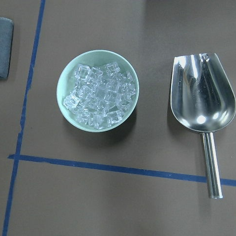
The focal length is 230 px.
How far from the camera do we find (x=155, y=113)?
0.40m

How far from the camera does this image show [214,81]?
0.37 m

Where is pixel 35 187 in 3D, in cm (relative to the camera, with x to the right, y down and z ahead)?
(-15.0, 12.8, 41.5)

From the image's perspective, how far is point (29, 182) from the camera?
0.42 meters

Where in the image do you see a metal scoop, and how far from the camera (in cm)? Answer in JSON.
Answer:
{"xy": [202, 94], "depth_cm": 37.2}

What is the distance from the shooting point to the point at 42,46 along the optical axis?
1.482 feet

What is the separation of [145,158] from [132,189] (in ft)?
0.19

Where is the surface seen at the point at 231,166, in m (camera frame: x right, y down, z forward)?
(0.184, 0.080, 0.372)

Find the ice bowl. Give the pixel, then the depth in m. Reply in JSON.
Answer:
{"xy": [65, 83], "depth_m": 0.385}

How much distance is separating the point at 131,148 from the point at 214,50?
0.745 ft

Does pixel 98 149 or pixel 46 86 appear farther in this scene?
pixel 46 86

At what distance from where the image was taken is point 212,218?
366 millimetres

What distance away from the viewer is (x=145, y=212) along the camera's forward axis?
1.252 feet

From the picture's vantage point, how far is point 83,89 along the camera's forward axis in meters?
0.39

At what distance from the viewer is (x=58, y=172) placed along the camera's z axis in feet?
1.35

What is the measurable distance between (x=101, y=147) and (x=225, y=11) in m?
0.33

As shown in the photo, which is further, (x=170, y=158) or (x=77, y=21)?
(x=77, y=21)

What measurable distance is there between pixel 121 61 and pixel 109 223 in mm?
272

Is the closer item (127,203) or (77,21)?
(127,203)
